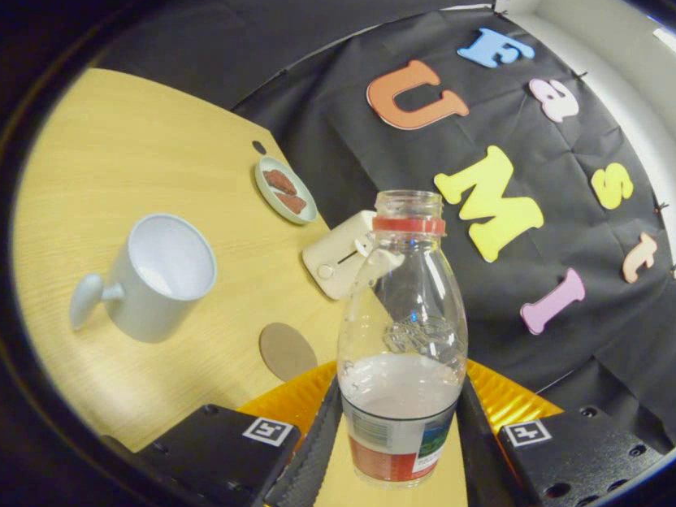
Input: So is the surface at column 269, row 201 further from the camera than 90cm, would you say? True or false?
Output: false
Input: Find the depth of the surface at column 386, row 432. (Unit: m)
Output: 0.088m
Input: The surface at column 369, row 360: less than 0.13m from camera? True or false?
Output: true
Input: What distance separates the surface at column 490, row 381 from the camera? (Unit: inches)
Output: 3.7in
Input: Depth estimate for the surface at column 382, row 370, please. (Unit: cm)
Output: 9.3cm
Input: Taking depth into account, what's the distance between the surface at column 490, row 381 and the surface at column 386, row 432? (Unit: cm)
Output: 5.4cm
